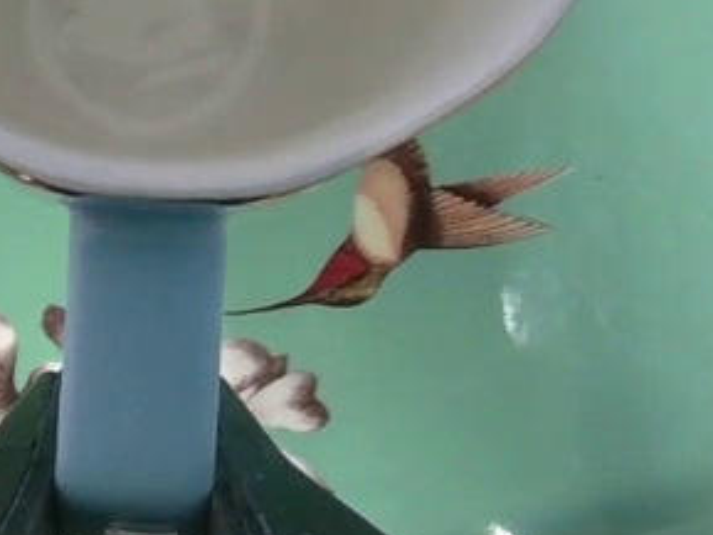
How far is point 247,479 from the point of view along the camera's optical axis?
10.4cm

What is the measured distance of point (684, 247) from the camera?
0.26m

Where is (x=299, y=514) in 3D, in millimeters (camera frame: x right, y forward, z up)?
(-5, 94, -22)

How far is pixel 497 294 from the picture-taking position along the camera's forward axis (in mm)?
261

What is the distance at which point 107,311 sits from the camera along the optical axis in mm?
104

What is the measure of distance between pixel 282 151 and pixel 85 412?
0.04 metres

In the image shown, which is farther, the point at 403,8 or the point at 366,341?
the point at 366,341

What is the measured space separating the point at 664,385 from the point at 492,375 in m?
0.04

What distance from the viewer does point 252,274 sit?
0.27 m

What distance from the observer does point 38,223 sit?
268mm

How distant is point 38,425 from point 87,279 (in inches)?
0.90

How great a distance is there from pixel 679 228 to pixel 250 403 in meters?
0.11

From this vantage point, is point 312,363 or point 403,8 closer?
point 403,8

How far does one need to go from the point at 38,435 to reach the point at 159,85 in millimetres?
45

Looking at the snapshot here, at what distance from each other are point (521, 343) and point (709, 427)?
0.146ft

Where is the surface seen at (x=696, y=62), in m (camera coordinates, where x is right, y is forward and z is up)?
(0.072, 0.250, 0.044)

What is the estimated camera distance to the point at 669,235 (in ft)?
0.84

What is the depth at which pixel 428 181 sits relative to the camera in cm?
25.8

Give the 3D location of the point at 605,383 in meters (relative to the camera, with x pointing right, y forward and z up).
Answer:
(0.055, 0.262, -0.027)

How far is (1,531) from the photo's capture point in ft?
0.28
